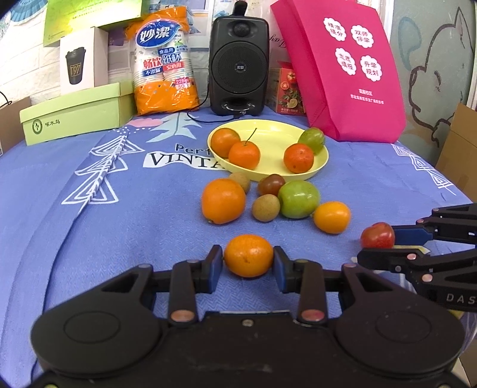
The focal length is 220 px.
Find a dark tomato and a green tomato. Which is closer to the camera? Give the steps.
Dark tomato: pixel (270, 184), depth ≈ 23.3 cm
Green tomato: pixel (299, 198), depth ≈ 20.6 cm
Comparison: 20.6 < 23.3
Closer: green tomato
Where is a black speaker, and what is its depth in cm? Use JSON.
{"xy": [238, 64], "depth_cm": 40.5}
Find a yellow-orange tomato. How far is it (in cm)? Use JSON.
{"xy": [331, 217], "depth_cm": 19.4}
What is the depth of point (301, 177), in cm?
27.6
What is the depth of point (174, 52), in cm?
40.3
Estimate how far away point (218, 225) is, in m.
0.205
